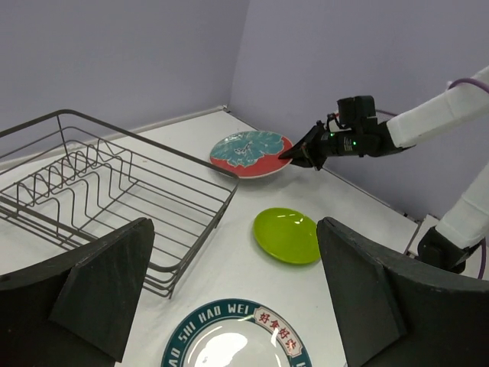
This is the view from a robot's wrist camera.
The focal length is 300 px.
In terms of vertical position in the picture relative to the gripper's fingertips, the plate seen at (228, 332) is further down.
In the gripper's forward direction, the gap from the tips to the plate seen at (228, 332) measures 0.028m.
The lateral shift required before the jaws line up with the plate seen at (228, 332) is 0.022m to the left.
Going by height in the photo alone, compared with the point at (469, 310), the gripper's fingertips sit higher.
